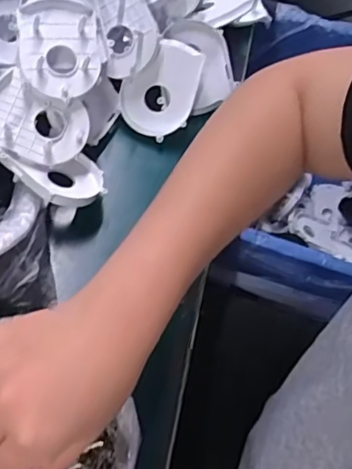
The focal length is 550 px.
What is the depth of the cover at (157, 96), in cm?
48.8
